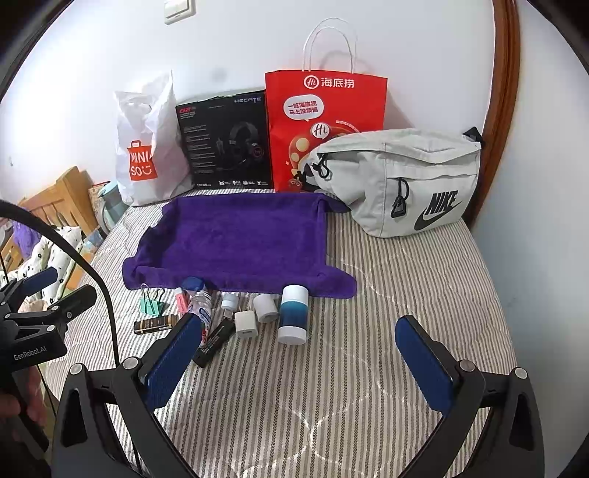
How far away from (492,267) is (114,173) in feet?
4.25

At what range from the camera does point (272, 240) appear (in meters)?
0.40

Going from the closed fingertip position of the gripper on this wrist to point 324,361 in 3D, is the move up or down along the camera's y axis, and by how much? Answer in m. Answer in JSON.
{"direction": "down", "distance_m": 0.104}

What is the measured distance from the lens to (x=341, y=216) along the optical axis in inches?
17.87

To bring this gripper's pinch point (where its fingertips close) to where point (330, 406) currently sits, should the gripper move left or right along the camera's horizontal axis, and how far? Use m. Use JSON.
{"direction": "right", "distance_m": 0.035}

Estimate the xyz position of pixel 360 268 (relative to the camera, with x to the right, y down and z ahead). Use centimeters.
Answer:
(10.0, 3.0, 36.2)

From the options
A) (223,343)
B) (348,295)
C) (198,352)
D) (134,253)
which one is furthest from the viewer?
(134,253)

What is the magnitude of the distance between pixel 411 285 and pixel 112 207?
0.81m

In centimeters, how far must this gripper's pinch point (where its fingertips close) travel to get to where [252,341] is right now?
18.7

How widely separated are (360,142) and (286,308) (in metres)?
0.27

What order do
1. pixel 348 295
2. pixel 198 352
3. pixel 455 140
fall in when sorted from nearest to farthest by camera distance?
pixel 198 352, pixel 348 295, pixel 455 140

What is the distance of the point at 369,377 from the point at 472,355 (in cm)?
17.1

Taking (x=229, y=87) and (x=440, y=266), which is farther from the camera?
(x=229, y=87)

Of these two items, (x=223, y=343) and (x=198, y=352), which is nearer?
(x=198, y=352)

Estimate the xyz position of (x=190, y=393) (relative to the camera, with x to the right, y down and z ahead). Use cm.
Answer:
(-14.1, 18.6, 22.5)

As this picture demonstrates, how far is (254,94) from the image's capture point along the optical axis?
361mm

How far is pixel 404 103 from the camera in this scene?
0.41 m

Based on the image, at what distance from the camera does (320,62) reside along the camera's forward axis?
1.188 ft

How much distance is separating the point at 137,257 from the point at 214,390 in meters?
0.27

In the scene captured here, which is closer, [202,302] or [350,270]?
[202,302]

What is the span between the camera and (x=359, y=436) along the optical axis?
7.48 inches

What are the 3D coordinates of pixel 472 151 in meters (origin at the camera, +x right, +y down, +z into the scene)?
(0.359, -0.204, 0.334)

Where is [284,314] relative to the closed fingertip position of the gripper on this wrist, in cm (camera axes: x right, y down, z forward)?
(-2.1, 4.5, 15.2)

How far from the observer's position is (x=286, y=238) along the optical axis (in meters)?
0.41

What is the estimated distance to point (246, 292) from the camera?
0.33 m

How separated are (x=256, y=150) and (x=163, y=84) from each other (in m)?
0.30

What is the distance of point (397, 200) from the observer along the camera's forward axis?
333mm
